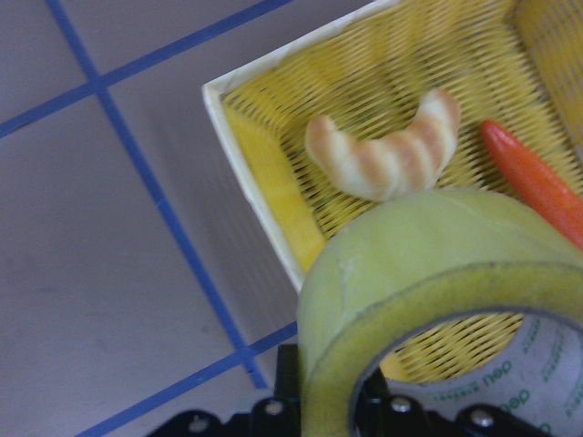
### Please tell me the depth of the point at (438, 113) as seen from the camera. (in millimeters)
approx. 318 millimeters

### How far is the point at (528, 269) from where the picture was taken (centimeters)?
approx. 11.2 centimeters

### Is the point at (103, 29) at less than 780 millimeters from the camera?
yes

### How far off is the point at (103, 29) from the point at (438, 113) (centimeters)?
approx. 27.2 centimeters

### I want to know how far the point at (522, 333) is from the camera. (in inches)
approx. 7.0 inches

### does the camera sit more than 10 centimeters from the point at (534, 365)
yes

